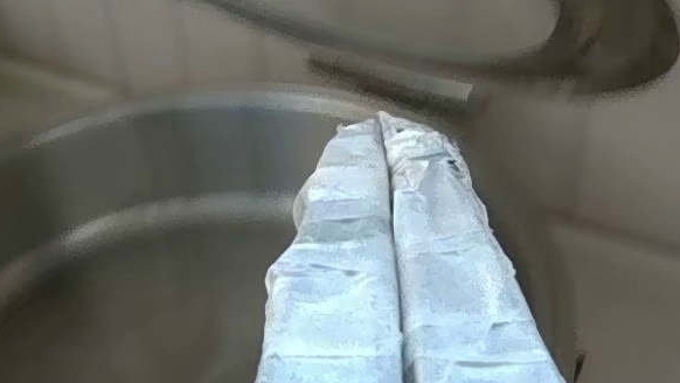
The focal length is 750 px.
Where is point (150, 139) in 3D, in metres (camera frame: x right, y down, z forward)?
(-0.112, -0.031, 0.436)

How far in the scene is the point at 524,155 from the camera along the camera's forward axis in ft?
1.46

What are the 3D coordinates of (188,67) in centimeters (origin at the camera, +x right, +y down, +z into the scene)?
(-11.4, -9.4, 55.7)

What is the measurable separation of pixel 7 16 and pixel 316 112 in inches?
14.39

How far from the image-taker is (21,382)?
0.39m

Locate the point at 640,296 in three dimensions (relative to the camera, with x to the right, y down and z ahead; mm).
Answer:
(169, 59, 426)

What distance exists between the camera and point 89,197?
1.427 ft

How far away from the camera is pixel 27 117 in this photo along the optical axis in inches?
24.25

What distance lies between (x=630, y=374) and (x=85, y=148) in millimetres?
320

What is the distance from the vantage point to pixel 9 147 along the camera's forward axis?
402 mm

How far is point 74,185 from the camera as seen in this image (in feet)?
1.40

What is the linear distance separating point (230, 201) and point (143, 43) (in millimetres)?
180

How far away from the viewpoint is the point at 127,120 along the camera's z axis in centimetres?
42.7

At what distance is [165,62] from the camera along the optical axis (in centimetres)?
56.8

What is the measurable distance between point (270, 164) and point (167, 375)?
13.6cm

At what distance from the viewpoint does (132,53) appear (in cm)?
58.2
